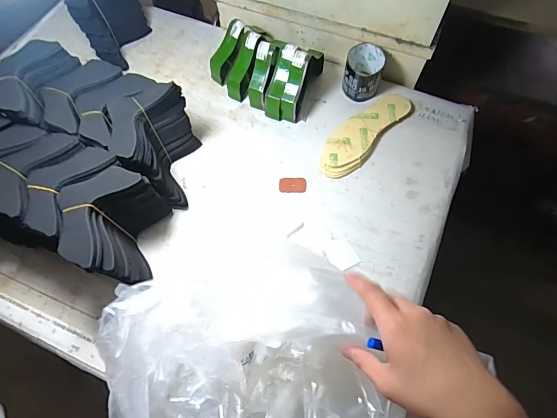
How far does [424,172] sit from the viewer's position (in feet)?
2.295

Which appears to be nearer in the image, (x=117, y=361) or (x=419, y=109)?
(x=117, y=361)

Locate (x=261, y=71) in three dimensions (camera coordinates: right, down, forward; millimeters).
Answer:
(-34, -266, 716)

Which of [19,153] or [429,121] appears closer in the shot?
[19,153]

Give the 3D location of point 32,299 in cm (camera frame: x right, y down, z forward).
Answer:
(-39.9, 14.7, 60.2)

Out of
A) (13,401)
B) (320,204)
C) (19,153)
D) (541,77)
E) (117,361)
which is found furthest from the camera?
(13,401)

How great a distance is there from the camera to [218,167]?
71.0 cm

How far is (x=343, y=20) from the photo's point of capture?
0.731 metres

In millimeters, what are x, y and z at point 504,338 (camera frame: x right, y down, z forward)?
(773, 443, 1271)

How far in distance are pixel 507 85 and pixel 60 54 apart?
93.8 cm

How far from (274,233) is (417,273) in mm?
246

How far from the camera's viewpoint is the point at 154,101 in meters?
0.577

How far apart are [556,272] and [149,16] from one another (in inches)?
64.41

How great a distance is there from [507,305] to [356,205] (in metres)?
0.953

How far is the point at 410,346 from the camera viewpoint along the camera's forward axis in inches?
12.06

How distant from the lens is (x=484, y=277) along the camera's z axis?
1331 millimetres

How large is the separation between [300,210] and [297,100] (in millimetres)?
220

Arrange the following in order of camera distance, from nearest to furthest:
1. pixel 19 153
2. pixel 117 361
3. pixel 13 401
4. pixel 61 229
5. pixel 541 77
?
pixel 117 361 < pixel 61 229 < pixel 19 153 < pixel 541 77 < pixel 13 401

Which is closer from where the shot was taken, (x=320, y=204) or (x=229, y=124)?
(x=320, y=204)

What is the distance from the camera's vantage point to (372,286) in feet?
1.191

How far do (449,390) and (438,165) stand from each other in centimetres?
50.7

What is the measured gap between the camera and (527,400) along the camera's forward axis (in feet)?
4.423

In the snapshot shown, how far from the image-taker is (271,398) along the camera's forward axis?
1.406 ft
